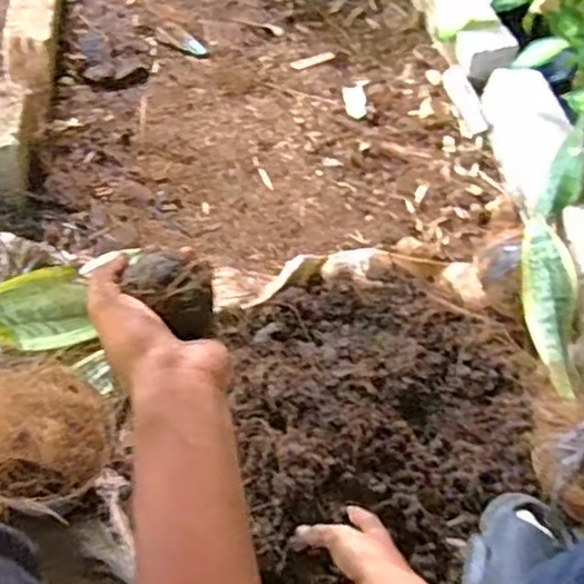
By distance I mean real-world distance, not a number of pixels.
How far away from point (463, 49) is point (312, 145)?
1.061ft

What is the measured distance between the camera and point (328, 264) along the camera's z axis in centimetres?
107.8

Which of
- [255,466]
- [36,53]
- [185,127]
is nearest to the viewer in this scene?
[255,466]

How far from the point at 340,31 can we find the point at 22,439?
1.17 m

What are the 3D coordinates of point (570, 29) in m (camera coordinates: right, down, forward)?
(0.439, -0.420, 1.152)

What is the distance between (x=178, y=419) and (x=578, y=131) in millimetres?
873

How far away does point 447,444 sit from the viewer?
910 mm

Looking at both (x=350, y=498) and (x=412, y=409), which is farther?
(x=412, y=409)

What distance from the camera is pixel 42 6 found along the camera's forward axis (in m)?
1.16

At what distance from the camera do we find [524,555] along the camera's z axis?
0.80 meters

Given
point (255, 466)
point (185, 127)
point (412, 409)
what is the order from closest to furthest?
point (255, 466) < point (412, 409) < point (185, 127)

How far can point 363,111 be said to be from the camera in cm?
134.0

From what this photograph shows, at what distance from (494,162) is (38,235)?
0.75 metres

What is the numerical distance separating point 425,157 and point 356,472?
62.8 cm

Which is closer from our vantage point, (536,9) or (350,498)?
(350,498)

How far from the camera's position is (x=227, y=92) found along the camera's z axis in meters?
1.35

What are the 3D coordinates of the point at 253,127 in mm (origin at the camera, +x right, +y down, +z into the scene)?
(-72, -305, 1293)

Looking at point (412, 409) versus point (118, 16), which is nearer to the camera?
point (412, 409)

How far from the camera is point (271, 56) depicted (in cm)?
143.3

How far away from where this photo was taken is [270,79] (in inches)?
54.75

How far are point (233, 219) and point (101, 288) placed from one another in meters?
0.70

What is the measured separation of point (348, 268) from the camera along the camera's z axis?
1.07 meters

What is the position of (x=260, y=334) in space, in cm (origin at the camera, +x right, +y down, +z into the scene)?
(-4.4, 5.4, 96.4)
